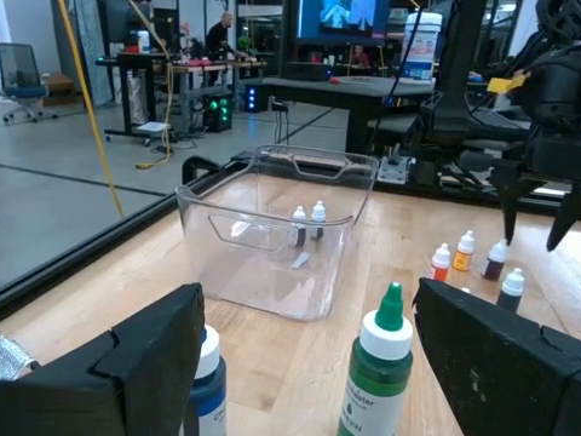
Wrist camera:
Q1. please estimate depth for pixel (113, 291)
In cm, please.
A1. ~39.1 centimeters

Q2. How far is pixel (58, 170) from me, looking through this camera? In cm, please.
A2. ~295.4 centimeters

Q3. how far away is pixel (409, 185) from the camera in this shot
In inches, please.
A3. ~28.9 inches

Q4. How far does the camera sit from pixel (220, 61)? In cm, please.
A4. ~354.2 centimeters

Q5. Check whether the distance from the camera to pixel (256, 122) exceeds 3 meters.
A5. yes

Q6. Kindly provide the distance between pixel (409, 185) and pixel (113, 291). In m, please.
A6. ~0.543 meters

